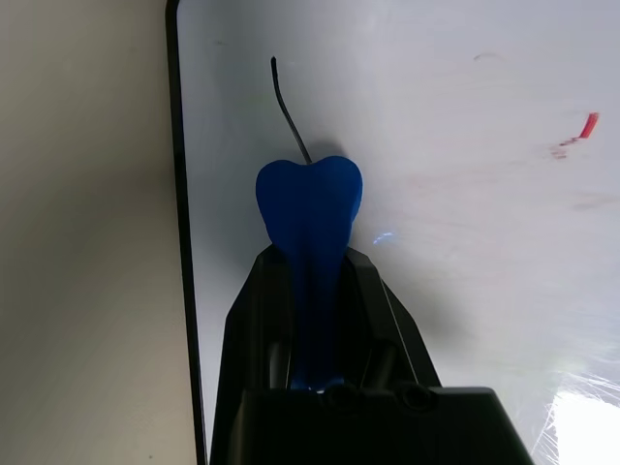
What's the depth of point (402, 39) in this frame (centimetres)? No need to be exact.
About 12 cm.
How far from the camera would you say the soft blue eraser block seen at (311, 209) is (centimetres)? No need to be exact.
About 13 cm.
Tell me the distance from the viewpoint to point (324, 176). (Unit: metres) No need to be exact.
About 0.13 m.
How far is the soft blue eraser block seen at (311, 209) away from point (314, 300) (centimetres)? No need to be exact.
About 3 cm.
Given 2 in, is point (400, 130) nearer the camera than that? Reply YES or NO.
NO.
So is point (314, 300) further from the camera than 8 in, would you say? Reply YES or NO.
NO.
